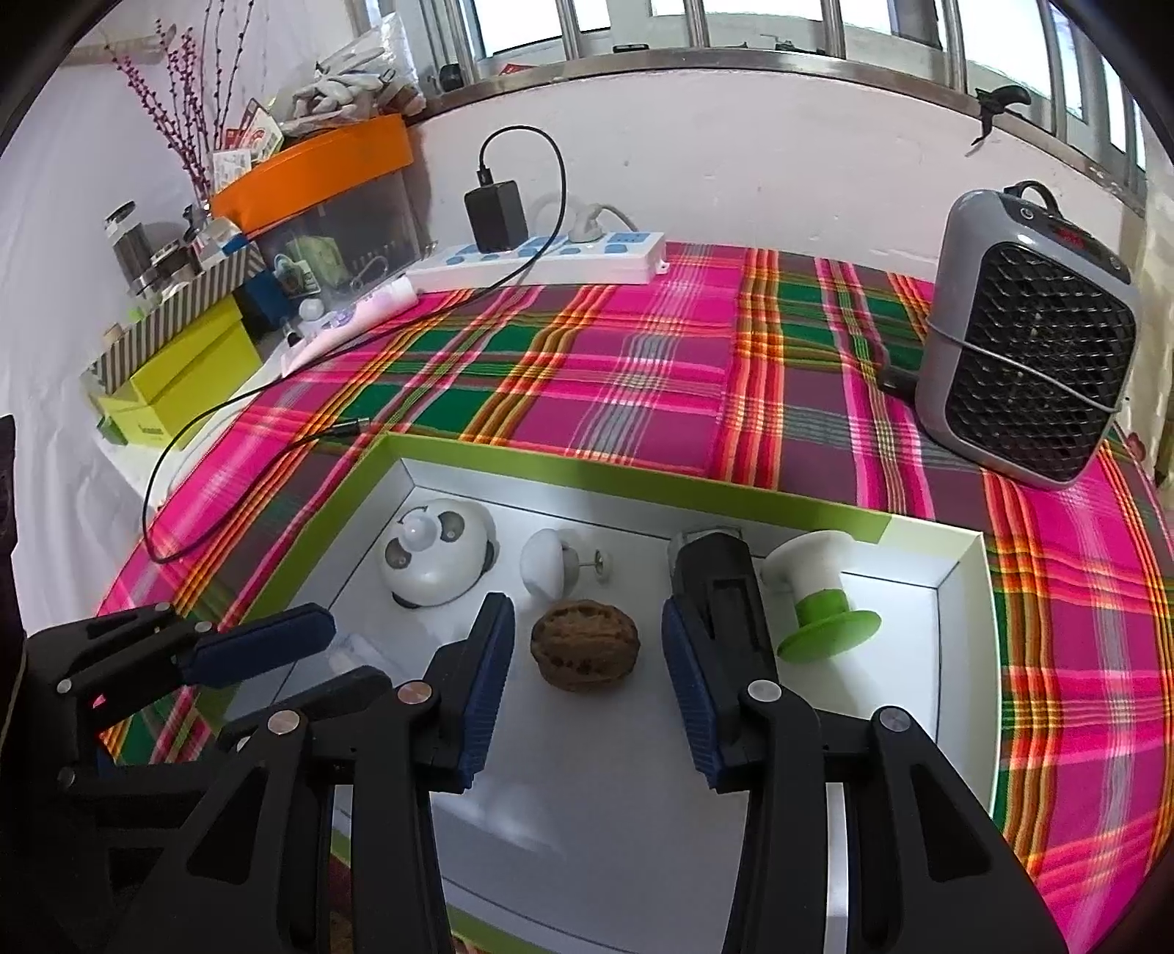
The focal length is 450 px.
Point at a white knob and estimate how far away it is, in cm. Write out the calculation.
Location: (546, 562)
Endpoints: (520, 575), (578, 556)
Span in pixels = sqrt((578 - 520)**2 + (575 - 556)**2) = 61 px
Physical span ~ 2.0 cm
Depth = focal length * physical span / span in pixels = 450 * 2.0 / 61 = 14.8 cm
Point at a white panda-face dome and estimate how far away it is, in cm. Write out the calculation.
Location: (437, 562)
Endpoints: (413, 508), (464, 593)
Span in pixels = sqrt((464 - 413)**2 + (593 - 508)**2) = 99 px
Physical span ~ 3.8 cm
Depth = focal length * physical span / span in pixels = 450 * 3.8 / 99 = 17.3 cm
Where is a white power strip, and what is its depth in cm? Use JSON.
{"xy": [549, 261], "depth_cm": 34.8}
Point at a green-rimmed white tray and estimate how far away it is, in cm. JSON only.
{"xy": [946, 558], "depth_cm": 12.0}
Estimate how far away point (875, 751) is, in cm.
5.8
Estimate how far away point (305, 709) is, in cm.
9.2
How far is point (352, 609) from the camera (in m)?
0.168
